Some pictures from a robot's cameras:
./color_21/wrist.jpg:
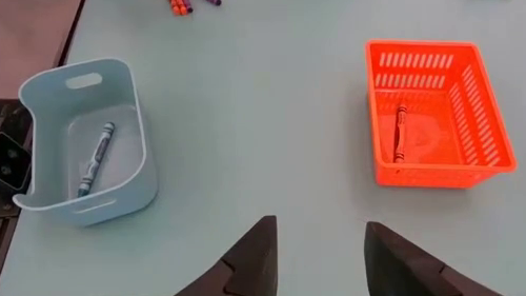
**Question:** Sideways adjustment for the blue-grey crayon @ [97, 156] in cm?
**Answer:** Left: 20.6 cm

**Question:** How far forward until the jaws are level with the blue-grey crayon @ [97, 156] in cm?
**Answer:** ~23.0 cm

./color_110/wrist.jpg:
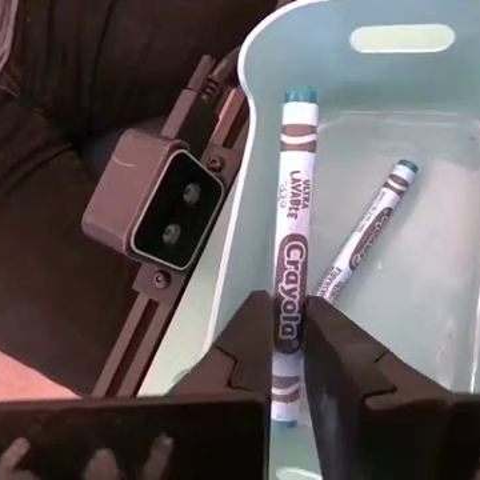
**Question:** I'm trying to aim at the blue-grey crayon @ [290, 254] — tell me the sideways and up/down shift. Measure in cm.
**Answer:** Left: 0.1 cm and up: 1.6 cm

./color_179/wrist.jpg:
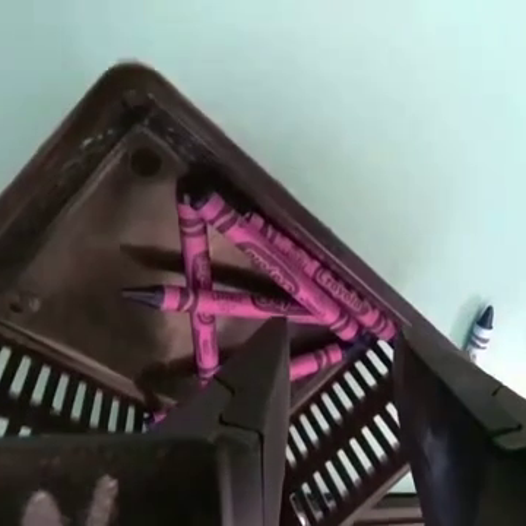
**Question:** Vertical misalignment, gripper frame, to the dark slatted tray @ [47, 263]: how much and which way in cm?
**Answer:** Up: 0.3 cm

